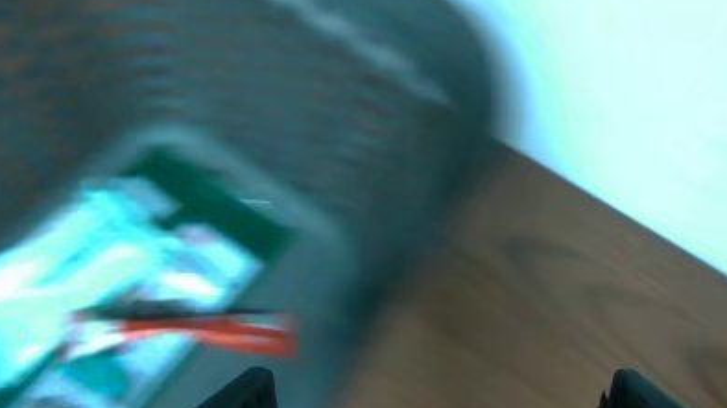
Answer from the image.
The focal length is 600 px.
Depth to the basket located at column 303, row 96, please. Estimated at 41.0 cm.
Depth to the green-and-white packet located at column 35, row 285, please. Estimated at 45.6 cm.
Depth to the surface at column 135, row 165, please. Estimated at 51.1 cm.
